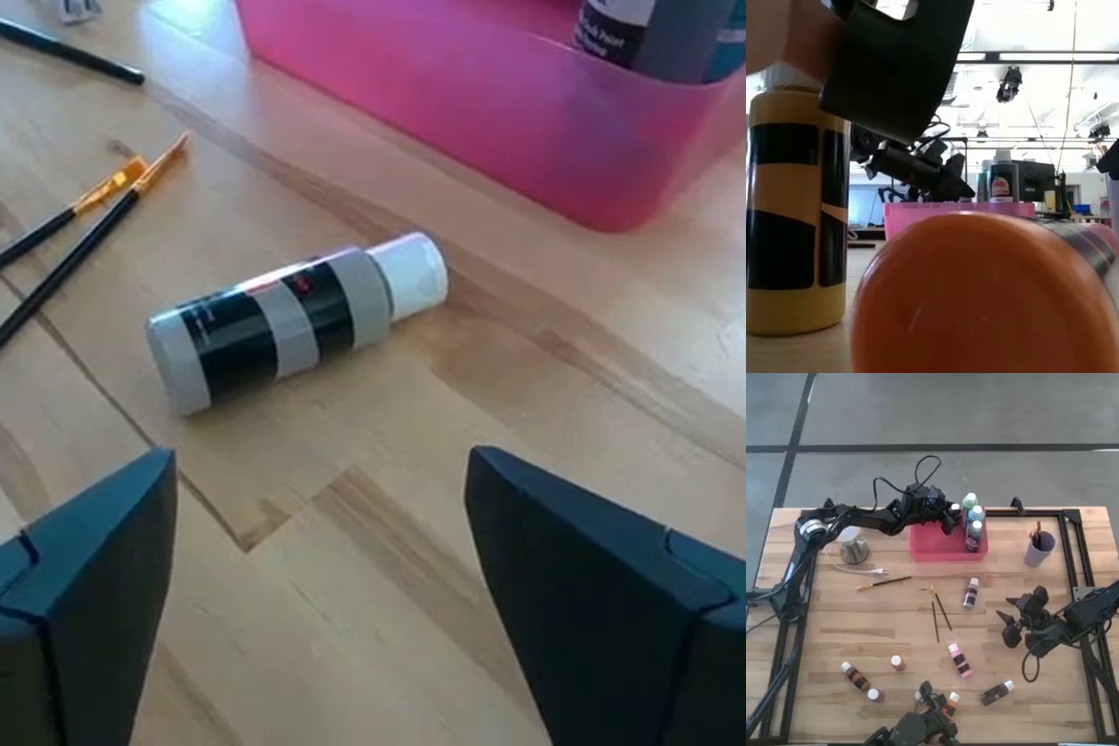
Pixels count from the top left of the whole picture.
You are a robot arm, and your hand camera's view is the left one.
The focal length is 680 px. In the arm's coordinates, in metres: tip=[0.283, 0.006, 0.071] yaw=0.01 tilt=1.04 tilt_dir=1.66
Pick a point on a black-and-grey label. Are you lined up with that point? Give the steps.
Black-and-grey label: at (288, 321)
Where the gripper would land, going straight down: (355, 641)
Error right in the image ≈ -0.014 m
Error up in the image ≈ 0.090 m
Image right, in the arm's axes = (cos(yaw), sin(yaw)) = (cos(0.01), sin(0.01)) = (1.000, 0.010)
Image up, in the arm's axes = (-sin(yaw), cos(yaw)) = (-0.010, 1.000)
Move = error right * image right + error up * image up = -0.014 * (1.000, 0.010) + 0.090 * (-0.010, 1.000) = (-0.015, 0.090) m
Goal = tip + move = (0.283, 0.006) + (-0.015, 0.090) = (0.268, 0.096) m
Length of the move = sqrt((-0.015)^2 + 0.090^2) = 0.091 m
Lined up (within 0.02 m)? 0.091 >= 0.02, so no
